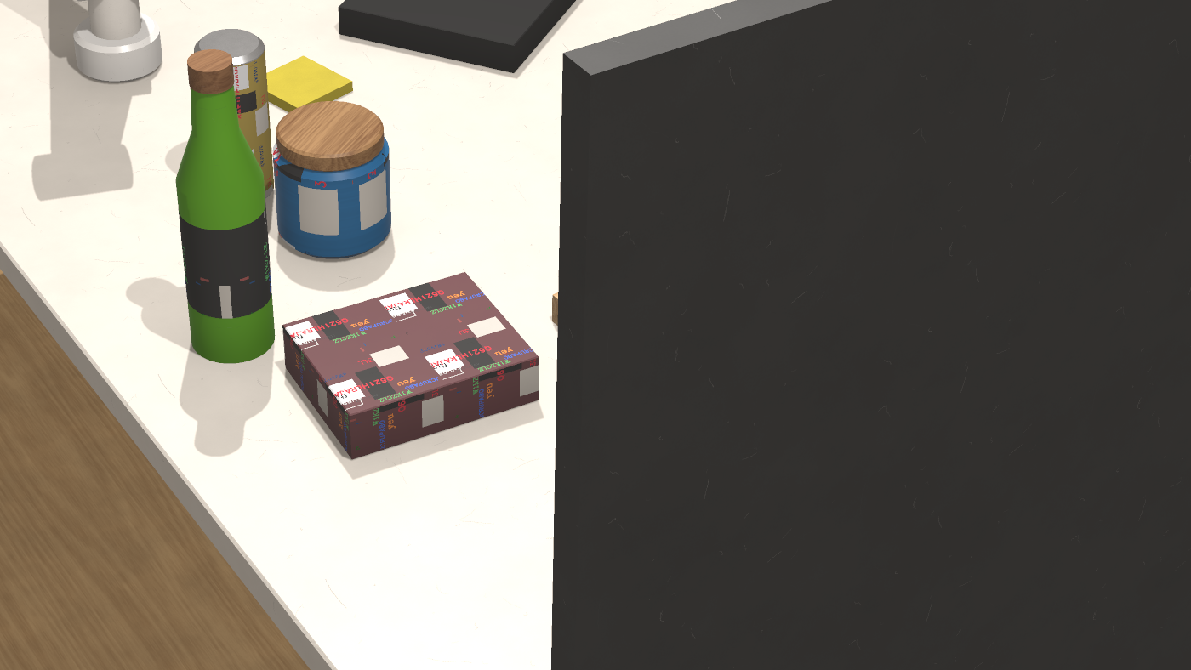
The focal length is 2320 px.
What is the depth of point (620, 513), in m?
1.04
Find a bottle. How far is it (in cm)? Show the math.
Position in the image: (223, 222)
Opposite edges: (179, 210), (264, 202)
Size in pixels = √((264 − 179)² + (210 − 202)²) = 85 px
Real size ≈ 5.8 cm
Depth = focal length × real size / size in pixels = 2320 × 5.8 / 85 = 158.3 cm
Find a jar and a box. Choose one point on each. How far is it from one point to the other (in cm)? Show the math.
Jar: at (332, 179), depth ≈ 171.8 cm
Box: at (410, 364), depth ≈ 159.9 cm
Offset across the image ≈ 15.1 cm
Depth offset = 171.8 − 159.9 = 11.9 cm
Distance = √(offset across the image² + depth offset²) = √(15.1² + 11.9²) = 19.2 cm
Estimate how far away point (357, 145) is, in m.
1.72
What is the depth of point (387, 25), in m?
2.02
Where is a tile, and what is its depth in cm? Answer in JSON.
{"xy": [304, 84], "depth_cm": 195.5}
